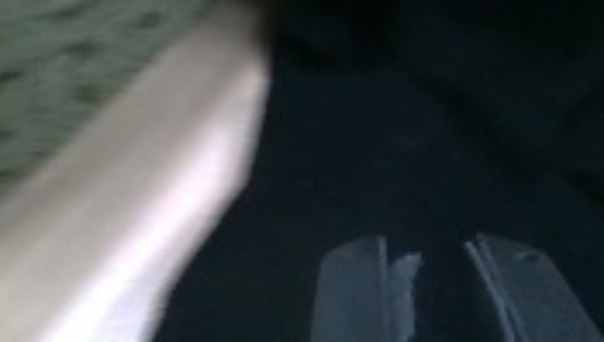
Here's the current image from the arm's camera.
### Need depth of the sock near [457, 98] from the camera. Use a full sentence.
The sock near [457, 98] lies at roughly 22.4cm from the camera.

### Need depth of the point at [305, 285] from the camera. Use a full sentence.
The point at [305, 285] lies at roughly 17.2cm from the camera.

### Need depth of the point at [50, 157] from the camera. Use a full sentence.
The point at [50, 157] lies at roughly 18.4cm from the camera.

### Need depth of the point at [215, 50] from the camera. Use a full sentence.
The point at [215, 50] lies at roughly 22.3cm from the camera.

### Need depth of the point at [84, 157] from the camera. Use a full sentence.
The point at [84, 157] lies at roughly 18.8cm from the camera.

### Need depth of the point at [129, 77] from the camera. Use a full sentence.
The point at [129, 77] lies at roughly 20.4cm from the camera.

